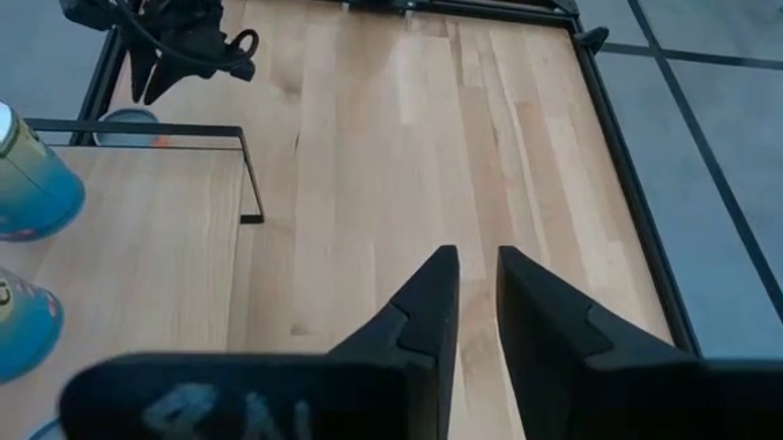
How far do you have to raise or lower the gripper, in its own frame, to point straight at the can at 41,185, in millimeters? 44 mm down
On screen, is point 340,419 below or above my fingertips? below
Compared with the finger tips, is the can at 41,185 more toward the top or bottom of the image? top
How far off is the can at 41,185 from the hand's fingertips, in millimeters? 340 mm
